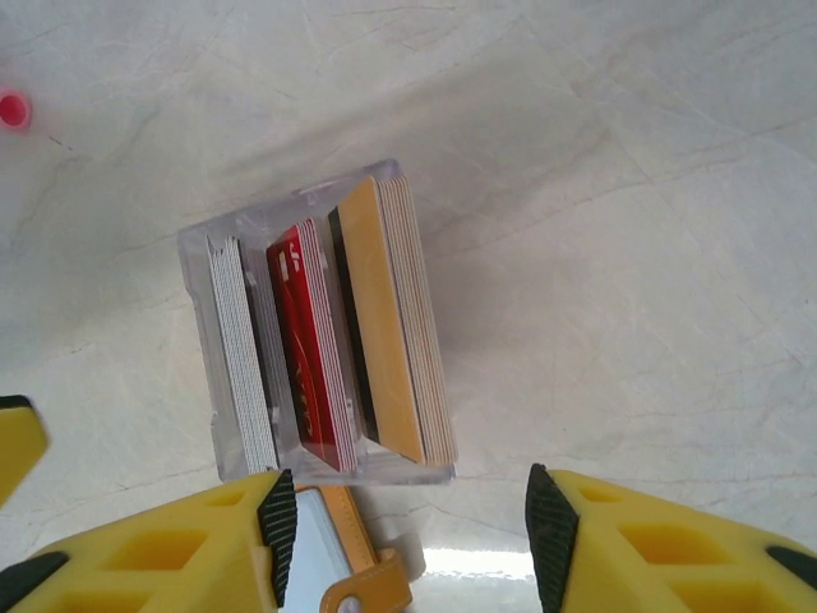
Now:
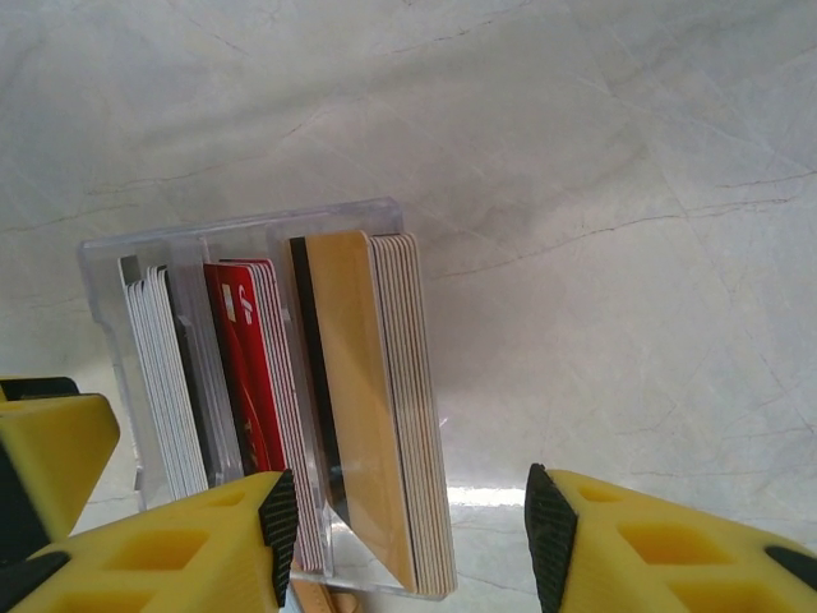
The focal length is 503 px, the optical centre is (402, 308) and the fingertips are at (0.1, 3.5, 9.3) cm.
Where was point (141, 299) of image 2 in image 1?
[220, 263]
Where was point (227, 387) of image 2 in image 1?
[282, 341]
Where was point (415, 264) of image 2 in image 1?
[409, 200]
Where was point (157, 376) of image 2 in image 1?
[232, 328]
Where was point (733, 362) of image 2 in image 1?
[713, 302]
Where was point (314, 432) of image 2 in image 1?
[350, 369]
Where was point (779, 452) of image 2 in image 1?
[771, 384]
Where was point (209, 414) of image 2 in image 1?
[270, 364]
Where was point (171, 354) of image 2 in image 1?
[242, 307]
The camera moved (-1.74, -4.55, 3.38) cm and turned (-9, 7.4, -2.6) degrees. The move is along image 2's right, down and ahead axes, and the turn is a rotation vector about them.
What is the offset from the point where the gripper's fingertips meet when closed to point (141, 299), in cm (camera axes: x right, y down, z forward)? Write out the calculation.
In image 1: (220, 263)
Lens distortion: small
With the camera's turn undone = (220, 263) rotated by (9, -7.4, 2.6) degrees = (140, 166)
Shift in y = 166 - 299 = -133 px
Pixels from centre = 166 - 308 = -142 px
Depth = (focal length * move down - pixels from centre * move ahead) / shift = (503 * (-4.55) - (-142) * 3.38) / (-133) = (-2288.65 - (-479.96)) / (-133) = -1808.69 / (-133) = 13.6 cm
Right of the camera = (x - centre x) * depth / focal length = (141 - 402) * 13.6 / 503 = -7.1 cm
Down from the camera = (y - centre y) * depth / focal length = (299 - 308) * 13.6 / 503 = -0.2 cm
From the fingertips = (right, down, depth) - fingertips = (-7.1, -0.2, 13.6) - (0.1, 3.5, 9.3) = (-7.2, -3.7, 4.3) cm
Between the fingers? no
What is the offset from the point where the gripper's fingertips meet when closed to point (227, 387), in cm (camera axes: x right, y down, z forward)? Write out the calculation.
In image 1: (282, 341)
Lens distortion: small
With the camera's turn undone = (282, 341) rotated by (9, -7.4, 2.6) degrees = (211, 254)
Shift in y = 254 - 387 = -133 px
Pixels from centre = 254 - 308 = -54 px
Depth = (focal length * move down - pixels from centre * move ahead) / shift = (503 * (-4.55) - (-54) * 3.38) / (-133) = (-2288.65 - (-182.52)) / (-133) = -2106.13 / (-133) = 15.8 cm
Right of the camera = (x - centre x) * depth / focal length = (227 - 402) * 15.8 / 503 = -5.5 cm
Down from the camera = (y - centre y) * depth / focal length = (387 - 308) * 15.8 / 503 = 2.5 cm
From the fingertips = (right, down, depth) - fingertips = (-5.5, 2.5, 15.8) - (0.1, 3.5, 9.3) = (-5.6, -1.0, 6.5) cm
Between the fingers? no
